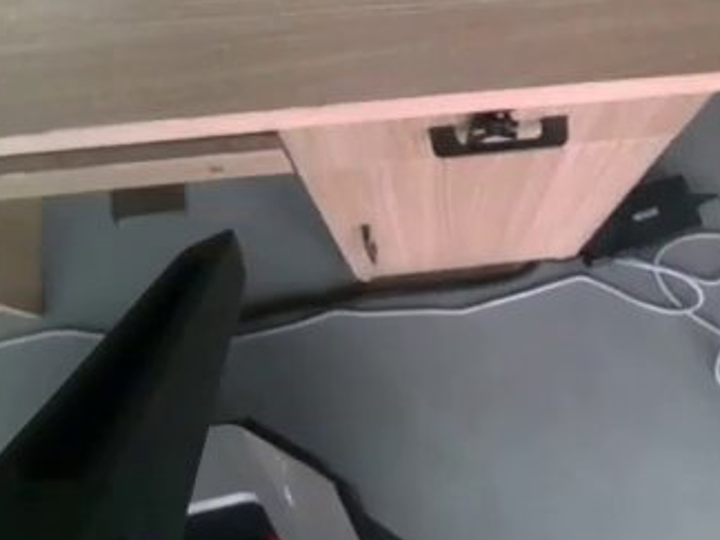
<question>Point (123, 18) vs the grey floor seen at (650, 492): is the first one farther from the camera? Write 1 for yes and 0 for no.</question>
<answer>0</answer>
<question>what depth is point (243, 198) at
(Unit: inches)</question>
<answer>47.4 in</answer>
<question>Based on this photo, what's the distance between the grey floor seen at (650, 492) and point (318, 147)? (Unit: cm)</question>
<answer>87.1 cm</answer>
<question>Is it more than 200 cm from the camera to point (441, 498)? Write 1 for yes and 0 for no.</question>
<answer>0</answer>
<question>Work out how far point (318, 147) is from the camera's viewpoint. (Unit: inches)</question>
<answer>22.5 in</answer>
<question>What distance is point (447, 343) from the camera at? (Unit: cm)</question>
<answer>120.1 cm</answer>
